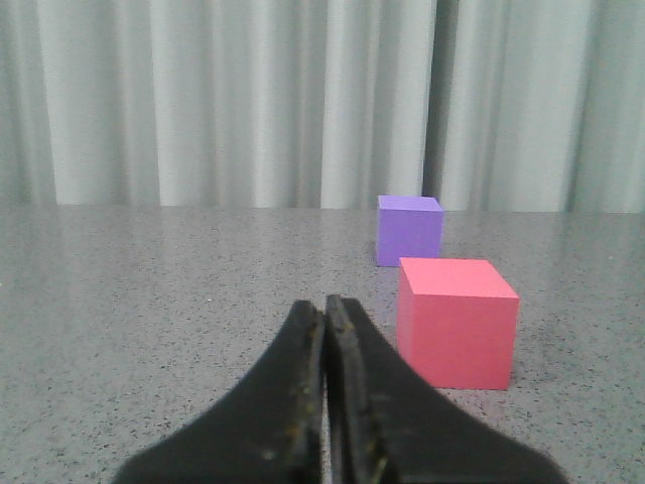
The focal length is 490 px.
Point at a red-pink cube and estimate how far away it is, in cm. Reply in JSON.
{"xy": [458, 307], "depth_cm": 28.5}
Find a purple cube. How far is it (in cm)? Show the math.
Location: (410, 221)
Endpoints: (378, 230), (441, 230)
Size in pixels = 441 - 378 = 63 px
Real size ≈ 6.1 cm
Depth = focal length * real size / size in pixels = 490 * 6.1 / 63 = 47.4 cm
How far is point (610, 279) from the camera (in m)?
0.47
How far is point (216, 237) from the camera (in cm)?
57.7
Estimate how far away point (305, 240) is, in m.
0.57
